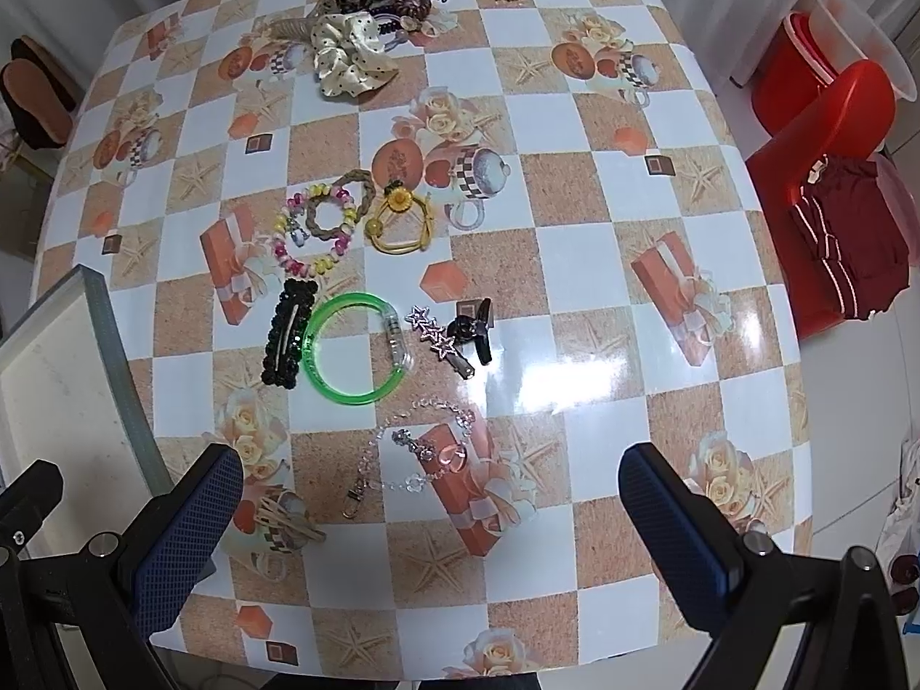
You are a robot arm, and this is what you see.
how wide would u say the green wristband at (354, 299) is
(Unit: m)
About 0.076 meters.

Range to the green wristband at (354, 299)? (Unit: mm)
About 320 millimeters.

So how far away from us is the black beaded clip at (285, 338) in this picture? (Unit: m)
About 0.313 meters.

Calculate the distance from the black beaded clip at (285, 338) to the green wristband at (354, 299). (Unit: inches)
About 2.3 inches.

